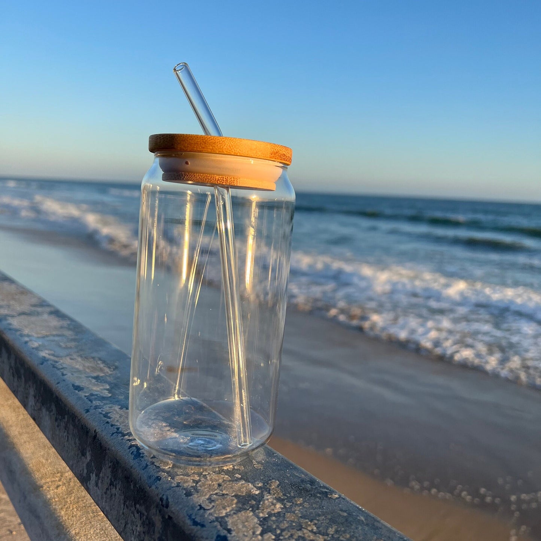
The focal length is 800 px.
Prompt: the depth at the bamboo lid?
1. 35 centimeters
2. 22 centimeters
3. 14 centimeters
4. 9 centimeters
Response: 1

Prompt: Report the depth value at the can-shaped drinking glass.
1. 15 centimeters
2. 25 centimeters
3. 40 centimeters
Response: 3

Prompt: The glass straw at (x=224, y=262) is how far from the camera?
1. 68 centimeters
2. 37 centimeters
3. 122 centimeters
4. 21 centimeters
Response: 2

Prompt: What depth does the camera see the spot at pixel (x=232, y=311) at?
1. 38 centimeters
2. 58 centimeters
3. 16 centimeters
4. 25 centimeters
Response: 1

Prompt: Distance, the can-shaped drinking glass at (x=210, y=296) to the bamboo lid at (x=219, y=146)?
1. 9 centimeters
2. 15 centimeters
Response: 1

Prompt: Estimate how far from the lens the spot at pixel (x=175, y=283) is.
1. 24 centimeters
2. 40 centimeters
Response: 2

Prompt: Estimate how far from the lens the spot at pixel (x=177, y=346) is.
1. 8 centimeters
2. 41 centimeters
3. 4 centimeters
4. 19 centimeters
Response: 2

